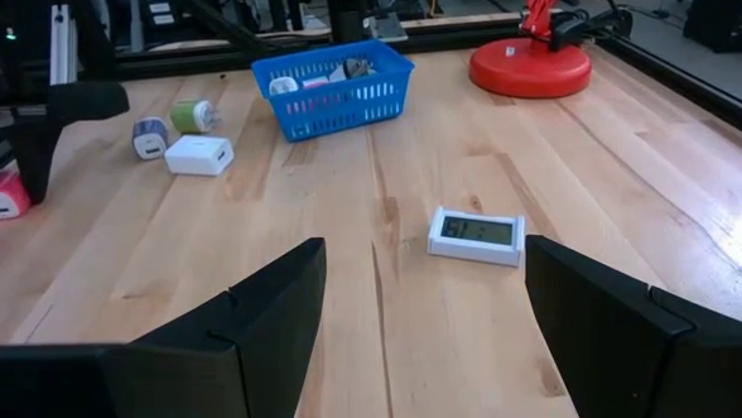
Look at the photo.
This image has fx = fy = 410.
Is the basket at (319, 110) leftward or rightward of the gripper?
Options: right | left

left

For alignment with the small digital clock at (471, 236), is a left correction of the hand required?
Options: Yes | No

No

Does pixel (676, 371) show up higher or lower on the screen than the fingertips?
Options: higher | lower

lower

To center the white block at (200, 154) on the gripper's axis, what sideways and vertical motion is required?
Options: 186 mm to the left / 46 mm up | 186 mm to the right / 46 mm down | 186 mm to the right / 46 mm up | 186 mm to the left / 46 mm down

186 mm to the left / 46 mm down

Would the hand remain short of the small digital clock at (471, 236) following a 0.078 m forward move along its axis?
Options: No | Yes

Yes

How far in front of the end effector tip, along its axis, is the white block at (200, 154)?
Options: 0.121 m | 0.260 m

0.260 m

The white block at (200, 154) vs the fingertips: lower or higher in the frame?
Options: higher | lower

higher

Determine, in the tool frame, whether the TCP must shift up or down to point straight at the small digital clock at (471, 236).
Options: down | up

down

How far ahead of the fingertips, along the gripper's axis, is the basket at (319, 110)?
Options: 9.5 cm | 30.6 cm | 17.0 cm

30.6 cm

